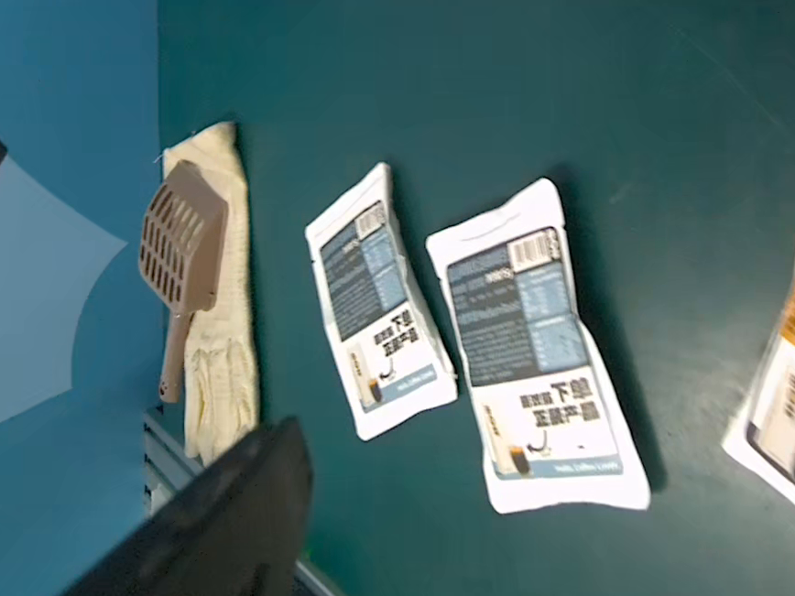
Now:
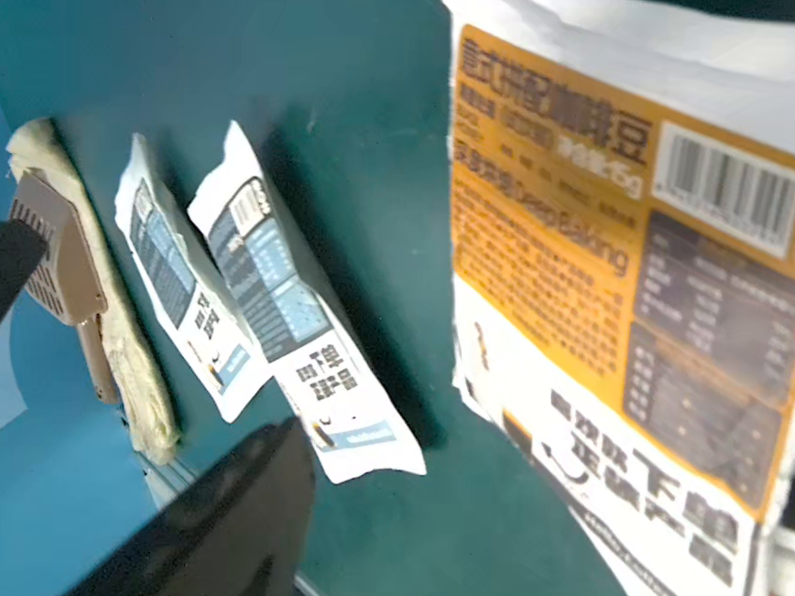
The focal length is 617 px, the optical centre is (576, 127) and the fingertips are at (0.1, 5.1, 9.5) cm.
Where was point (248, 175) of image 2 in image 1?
[545, 224]
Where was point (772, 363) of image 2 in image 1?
out of view
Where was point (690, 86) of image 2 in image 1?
out of view
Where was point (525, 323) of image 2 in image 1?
out of view
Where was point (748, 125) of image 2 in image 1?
out of view
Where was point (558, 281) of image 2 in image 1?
out of view
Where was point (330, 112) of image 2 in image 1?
[643, 193]
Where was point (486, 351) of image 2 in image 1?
out of view
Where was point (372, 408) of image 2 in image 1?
[607, 441]
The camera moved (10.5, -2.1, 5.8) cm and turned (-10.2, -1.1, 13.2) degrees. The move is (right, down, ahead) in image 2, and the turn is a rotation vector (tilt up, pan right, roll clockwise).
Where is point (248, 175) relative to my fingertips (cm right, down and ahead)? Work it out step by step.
Same point in image 1: (545, 224)
Lens distortion: small
With the camera's turn undone = (545, 224) rotated by (10.2, 1.1, -13.2) degrees = (567, 117)
Shift in x = 567 − 248 = 319 px
Pixels from centre = 567 − 576 = -9 px
Depth = (focal length × move right − pixels from centre × move ahead) ÷ shift = (617 × 10.5 − (-9) × 5.8) ÷ 319 = (6478.5 − (-52.2)) ÷ 319 = 6530.7 ÷ 319 = 20.5 cm
Right of the camera = (x − centre x) × depth ÷ focal length = (248 − 576) × 20.5 ÷ 617 = -10.9 cm
Down from the camera = (y − centre y) × depth ÷ focal length = (175 − 127) × 20.5 ÷ 617 = 1.6 cm
Offset = (right, down, depth) − fingertips = (-10.9, 1.6, 20.5) − (0.1, 5.1, 9.5) = (-11.0, -3.5, 11.0) cm
Between the fingers? no
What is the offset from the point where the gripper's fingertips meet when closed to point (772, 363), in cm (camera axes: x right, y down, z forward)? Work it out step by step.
Same point in image 1: out of view, so can't triangulate
Depth ≈ 9.5 cm
Right of the camera ≈ 3.0 cm
Down from the camera ≈ 3.4 cm
Offset = (right, down, depth) − fingertips = (3.0, 3.4, 9.5) − (0.1, 5.1, 9.5) = (2.9, -1.7, 0.0) cm
Between the fingers? maybe
